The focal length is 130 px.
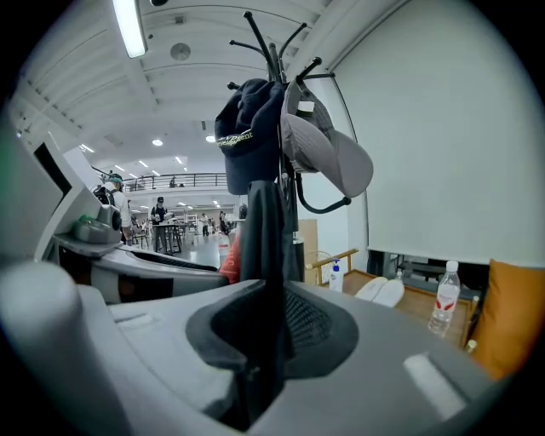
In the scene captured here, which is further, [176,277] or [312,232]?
[312,232]

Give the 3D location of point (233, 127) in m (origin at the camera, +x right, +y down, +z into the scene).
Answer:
(-0.084, -0.188, 0.232)

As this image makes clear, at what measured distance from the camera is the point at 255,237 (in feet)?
0.374

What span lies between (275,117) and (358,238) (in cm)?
91.2

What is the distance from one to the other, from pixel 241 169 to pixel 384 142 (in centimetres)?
99.8

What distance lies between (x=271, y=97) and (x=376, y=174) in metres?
0.911

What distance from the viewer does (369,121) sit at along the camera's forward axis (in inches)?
27.53

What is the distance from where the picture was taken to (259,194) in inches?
4.88

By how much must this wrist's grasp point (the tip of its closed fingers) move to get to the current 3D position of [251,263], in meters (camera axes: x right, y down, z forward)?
(-0.012, -0.012, 0.002)

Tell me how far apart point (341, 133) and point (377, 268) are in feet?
3.812

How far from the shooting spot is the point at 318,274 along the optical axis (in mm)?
622

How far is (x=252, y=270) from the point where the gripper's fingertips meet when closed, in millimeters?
14

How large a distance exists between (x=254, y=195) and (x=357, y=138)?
1166 millimetres

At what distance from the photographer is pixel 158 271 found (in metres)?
0.069

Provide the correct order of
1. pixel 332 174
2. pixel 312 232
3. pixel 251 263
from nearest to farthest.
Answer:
pixel 251 263 < pixel 332 174 < pixel 312 232

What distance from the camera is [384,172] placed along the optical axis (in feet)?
2.227

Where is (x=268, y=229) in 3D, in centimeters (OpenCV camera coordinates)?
(-0.4, 1.1, 11.6)

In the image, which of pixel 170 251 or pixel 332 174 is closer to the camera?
pixel 332 174

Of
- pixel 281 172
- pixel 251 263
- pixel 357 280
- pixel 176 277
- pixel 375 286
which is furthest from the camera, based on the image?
pixel 357 280

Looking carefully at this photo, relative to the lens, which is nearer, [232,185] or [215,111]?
[232,185]

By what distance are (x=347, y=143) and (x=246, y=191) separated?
0.213 meters

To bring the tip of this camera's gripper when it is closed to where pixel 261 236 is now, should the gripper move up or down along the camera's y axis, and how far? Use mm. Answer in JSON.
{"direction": "up", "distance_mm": 35}

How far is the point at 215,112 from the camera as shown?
1.561 meters

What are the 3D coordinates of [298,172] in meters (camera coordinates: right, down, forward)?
(0.049, -0.087, 0.242)

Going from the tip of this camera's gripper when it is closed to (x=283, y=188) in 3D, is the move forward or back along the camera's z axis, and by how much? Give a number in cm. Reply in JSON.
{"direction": "forward", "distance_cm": 13.4}

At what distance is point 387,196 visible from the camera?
682 mm

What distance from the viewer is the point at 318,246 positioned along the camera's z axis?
3.578 feet
